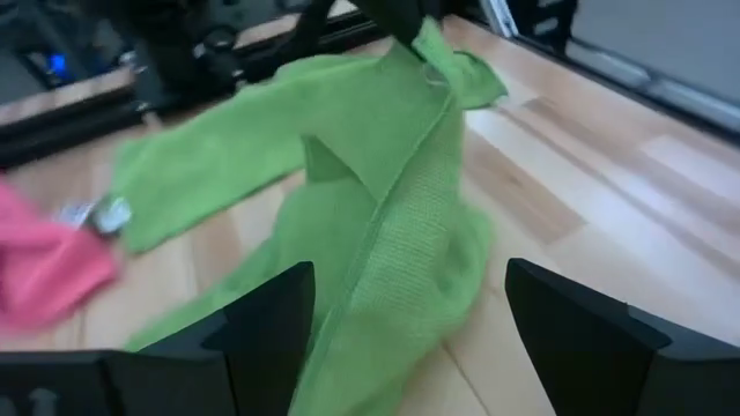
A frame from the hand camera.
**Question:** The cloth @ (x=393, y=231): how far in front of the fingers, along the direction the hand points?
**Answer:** 0.041 m

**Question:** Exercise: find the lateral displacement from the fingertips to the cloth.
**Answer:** 0.002 m left

